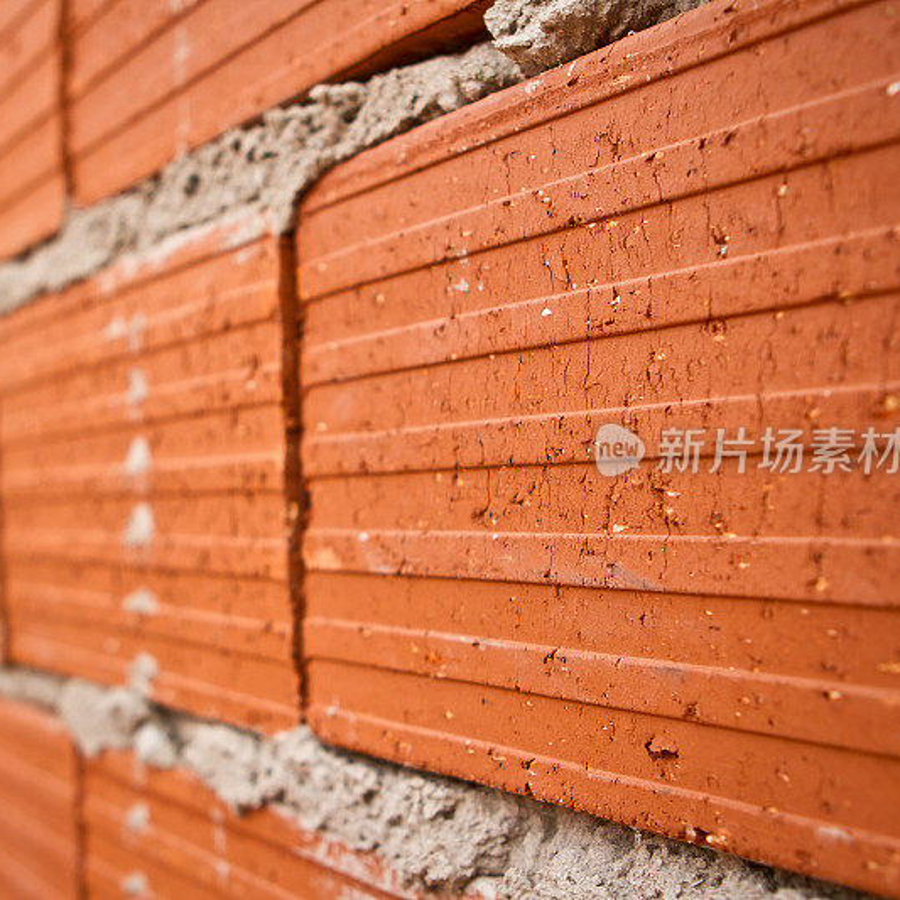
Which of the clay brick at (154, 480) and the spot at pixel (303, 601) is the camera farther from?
the clay brick at (154, 480)
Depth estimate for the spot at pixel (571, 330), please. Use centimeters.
31.0 cm
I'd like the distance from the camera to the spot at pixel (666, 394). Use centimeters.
29.2 cm
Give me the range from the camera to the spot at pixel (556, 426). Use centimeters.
31.4 cm
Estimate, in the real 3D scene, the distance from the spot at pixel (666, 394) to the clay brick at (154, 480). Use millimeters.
242 mm
